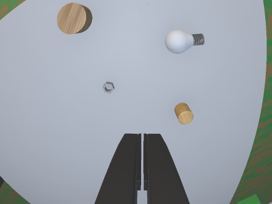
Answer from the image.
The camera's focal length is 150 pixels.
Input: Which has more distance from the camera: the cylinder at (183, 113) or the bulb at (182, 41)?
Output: The cylinder.
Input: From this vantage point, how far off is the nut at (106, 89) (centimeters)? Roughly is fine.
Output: 20 cm.
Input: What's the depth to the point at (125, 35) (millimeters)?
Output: 168 mm.
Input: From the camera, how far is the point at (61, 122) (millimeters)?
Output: 223 mm.
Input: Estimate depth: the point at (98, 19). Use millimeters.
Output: 158 mm.
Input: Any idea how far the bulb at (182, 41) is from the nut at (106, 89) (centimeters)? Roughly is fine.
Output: 11 cm.
